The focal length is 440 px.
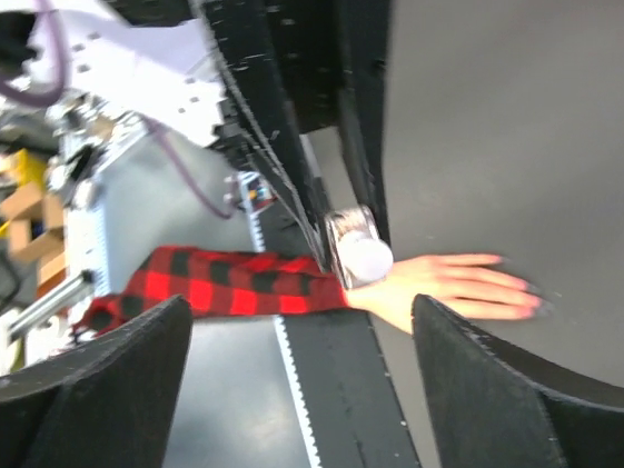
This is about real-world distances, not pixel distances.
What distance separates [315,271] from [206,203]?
0.285 meters

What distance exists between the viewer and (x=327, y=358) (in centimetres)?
52.5

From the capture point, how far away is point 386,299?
469 mm

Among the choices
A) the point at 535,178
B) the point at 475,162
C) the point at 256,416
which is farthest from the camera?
the point at 256,416

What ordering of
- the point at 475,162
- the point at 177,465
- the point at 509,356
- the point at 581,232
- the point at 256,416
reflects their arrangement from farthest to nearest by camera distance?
the point at 177,465 > the point at 256,416 > the point at 475,162 > the point at 581,232 > the point at 509,356

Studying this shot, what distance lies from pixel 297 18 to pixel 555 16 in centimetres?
44.8

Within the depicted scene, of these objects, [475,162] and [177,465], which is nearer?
[475,162]

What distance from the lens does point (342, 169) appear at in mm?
589

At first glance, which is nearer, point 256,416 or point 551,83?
point 551,83

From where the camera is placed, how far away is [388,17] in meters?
0.162

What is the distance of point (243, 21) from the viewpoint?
0.151 metres

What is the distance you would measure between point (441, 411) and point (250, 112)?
12.5 centimetres

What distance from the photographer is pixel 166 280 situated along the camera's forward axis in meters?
0.625

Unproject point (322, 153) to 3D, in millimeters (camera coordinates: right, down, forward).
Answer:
(14, -112, 614)

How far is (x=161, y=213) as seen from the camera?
2.523ft

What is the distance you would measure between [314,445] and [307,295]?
178 mm

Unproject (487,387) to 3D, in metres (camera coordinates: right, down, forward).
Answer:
(0.036, 0.031, 0.087)

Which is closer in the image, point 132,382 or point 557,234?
point 132,382

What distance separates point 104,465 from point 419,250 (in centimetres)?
45.0

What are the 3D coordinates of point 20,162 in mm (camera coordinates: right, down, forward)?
(-1633, -399, 2432)

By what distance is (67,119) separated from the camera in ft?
2.752

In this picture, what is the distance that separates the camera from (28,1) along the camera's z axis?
0.320 m

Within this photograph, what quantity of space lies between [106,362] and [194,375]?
0.591 meters
